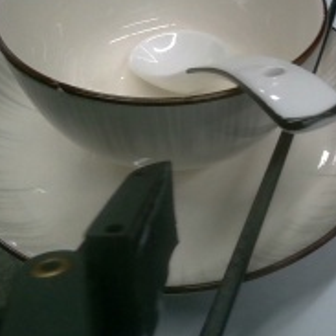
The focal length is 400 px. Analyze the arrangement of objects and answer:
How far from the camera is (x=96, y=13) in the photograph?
0.18m

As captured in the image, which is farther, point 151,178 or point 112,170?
point 112,170

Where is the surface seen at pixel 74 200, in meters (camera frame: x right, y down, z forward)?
(-0.037, 0.013, 0.171)

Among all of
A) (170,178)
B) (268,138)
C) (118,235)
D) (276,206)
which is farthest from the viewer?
(268,138)

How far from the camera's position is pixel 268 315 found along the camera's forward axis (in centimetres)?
14.2

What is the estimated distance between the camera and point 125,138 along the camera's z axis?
124mm

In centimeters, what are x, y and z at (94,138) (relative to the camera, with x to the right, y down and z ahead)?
(-2.2, -0.9, 13.0)

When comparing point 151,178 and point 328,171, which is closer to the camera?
point 151,178

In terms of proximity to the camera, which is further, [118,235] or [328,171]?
[328,171]

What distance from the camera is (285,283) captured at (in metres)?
0.15

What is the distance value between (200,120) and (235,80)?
1.6cm

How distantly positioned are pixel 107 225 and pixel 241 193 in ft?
0.34

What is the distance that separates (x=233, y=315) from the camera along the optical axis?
14.4 cm

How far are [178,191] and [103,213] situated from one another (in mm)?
93

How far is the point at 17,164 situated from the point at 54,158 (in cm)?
1.4

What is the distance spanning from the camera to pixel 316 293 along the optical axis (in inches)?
5.71

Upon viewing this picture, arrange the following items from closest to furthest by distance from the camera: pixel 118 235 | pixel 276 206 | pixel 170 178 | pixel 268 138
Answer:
pixel 118 235, pixel 170 178, pixel 276 206, pixel 268 138

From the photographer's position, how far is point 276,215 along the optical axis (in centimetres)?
15.9

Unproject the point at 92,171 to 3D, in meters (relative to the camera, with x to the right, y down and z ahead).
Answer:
(-0.031, 0.002, 0.180)

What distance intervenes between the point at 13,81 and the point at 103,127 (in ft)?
0.32

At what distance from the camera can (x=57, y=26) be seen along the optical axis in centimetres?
16.9

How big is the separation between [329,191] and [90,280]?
0.12 meters

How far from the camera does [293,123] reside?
0.276 feet
